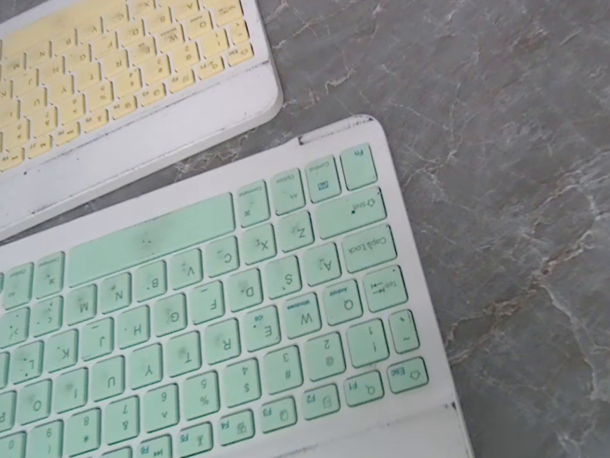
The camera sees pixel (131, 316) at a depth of twenty-two centimetres.
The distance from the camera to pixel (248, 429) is eighteen centimetres.
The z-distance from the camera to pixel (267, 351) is nineteen centimetres.
